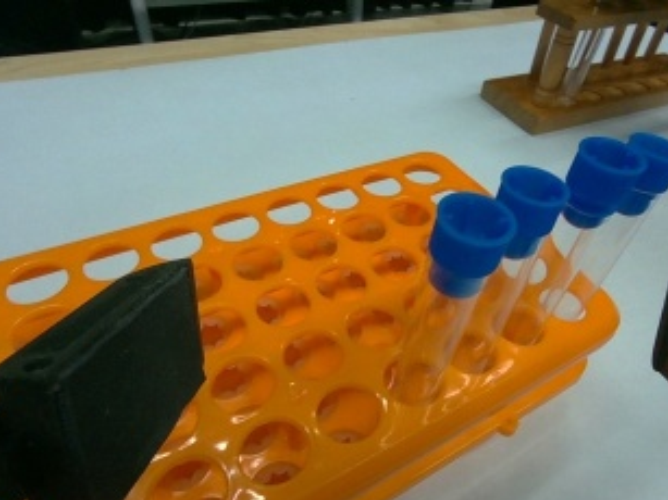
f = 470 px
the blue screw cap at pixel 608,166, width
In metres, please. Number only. 0.015
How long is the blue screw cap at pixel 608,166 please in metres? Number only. 0.022
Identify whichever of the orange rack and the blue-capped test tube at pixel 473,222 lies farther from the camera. orange rack
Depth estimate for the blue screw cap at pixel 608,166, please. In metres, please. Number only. 0.118
